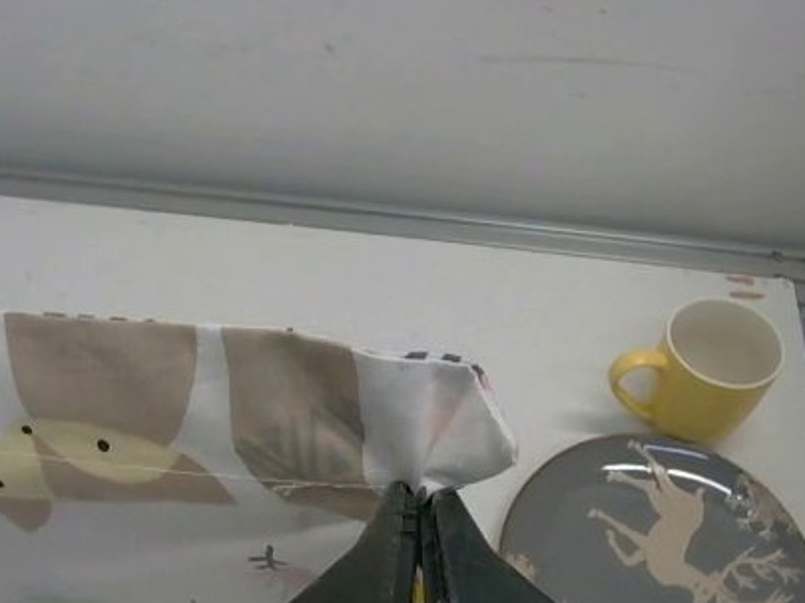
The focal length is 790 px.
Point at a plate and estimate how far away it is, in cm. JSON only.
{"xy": [640, 530], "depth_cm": 54.3}
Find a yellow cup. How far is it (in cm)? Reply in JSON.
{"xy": [714, 363], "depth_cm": 57.0}
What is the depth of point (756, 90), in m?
0.65
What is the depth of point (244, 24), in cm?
66.4
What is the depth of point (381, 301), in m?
0.67
